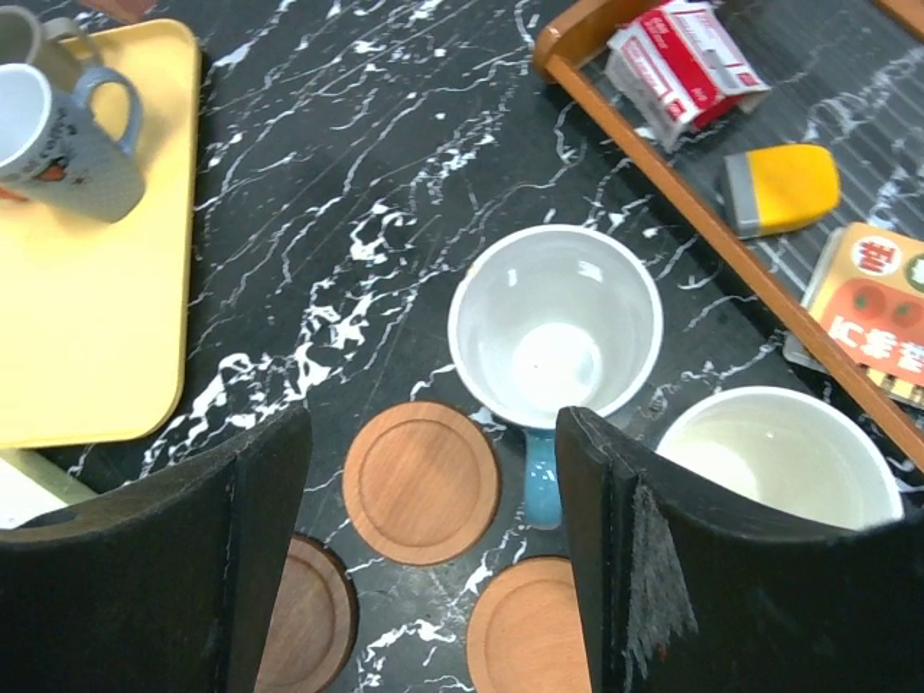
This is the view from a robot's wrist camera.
Q1. do i go right to grab the orange-brown coaster @ x=422, y=480?
A1. No.

Q2. find the forward offset of the orange-brown coaster @ x=422, y=480 from the fingertips along the gripper's axis
Answer in cm. A rough figure will do. Say it as you would aloud.
A2. Six centimetres.

